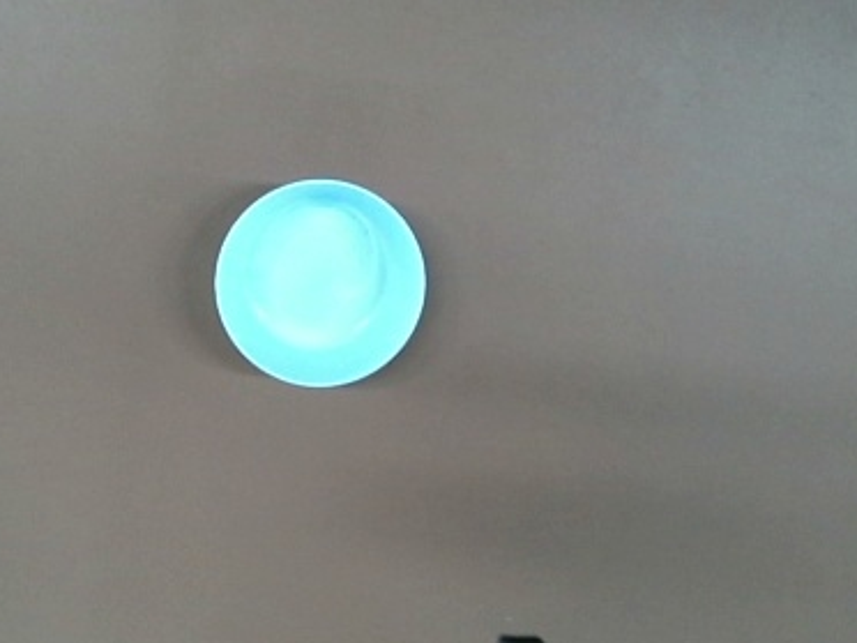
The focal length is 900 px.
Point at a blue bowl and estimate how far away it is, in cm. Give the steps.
Position in the image: (319, 280)
Endpoints: (215, 283), (425, 283)
Span in pixels = 425 - 215 = 210 px
Real span: about 12.1 cm
Distance = focal length * real span / span in pixels = 900 * 12.1 / 210 = 51.9 cm
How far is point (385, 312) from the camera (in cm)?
54.4
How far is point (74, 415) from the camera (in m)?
0.564
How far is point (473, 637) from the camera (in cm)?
60.5
